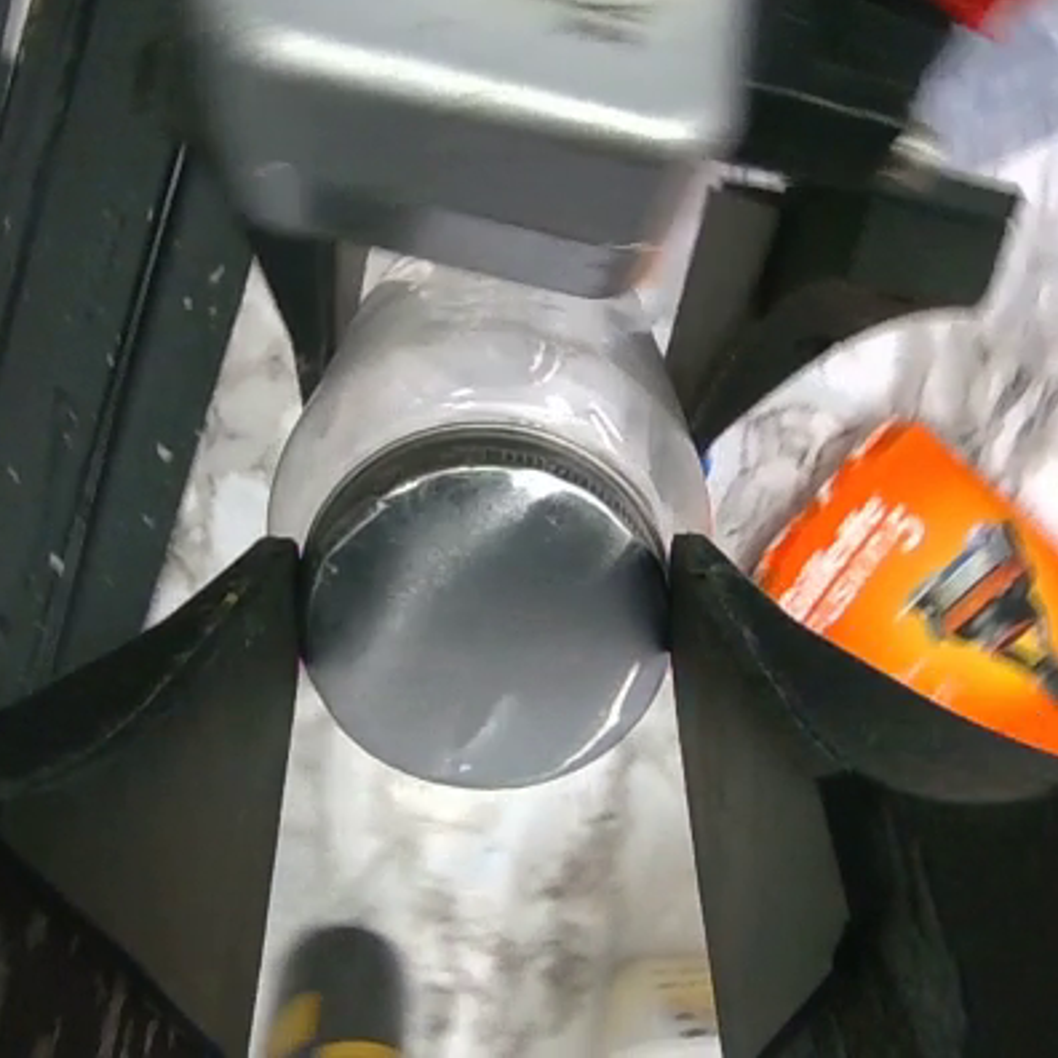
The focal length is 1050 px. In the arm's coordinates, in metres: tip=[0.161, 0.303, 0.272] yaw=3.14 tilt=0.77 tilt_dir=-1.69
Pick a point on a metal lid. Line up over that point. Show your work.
Metal lid: at (484, 597)
Going straight down, the gripper lands at: (487, 561)
Offset right in the picture ≈ -0.002 m
Offset up in the picture ≈ -0.003 m
Picture right, in the arm's axes = (cos(yaw), sin(yaw)) = (cos(3.14), sin(3.14)) = (-1.000, 0.002)
Picture up, in the arm's axes = (-sin(yaw), cos(yaw)) = (-0.002, -1.000)
Move = offset right · picture right + offset up · picture up = -0.002 · (-1.000, 0.002) + (-0.003) · (-0.002, -1.000) = (0.002, 0.003) m
Goal = tip + move = (0.161, 0.303) + (0.002, 0.003) = (0.163, 0.306) m
Distance to move = √(0.002² + 0.003²) = 0.004 m
Lined up before the move (within 0.02 m)? 0.004 < 0.02, so yes
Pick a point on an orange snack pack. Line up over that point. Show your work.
Orange snack pack: at (912, 565)
Going straight down, the gripper lands at: (487, 561)
Offset right in the picture ≈ 0.182 m
Offset up in the picture ≈ -0.067 m
Picture right, in the arm's axes = (cos(yaw), sin(yaw)) = (cos(3.14), sin(3.14)) = (-1.000, 0.002)
Picture up, in the arm's axes = (-sin(yaw), cos(yaw)) = (-0.002, -1.000)
Move = offset right · picture right + offset up · picture up = 0.182 · (-1.000, 0.002) + (-0.067) · (-0.002, -1.000) = (-0.182, 0.067) m
Goal = tip + move = (0.161, 0.303) + (-0.182, 0.067) = (-0.021, 0.370) m
Distance to move = √((-0.182)² + 0.067²) = 0.194 m
Lined up before the move (within 0.02 m)? 0.194 ≥ 0.02, so no
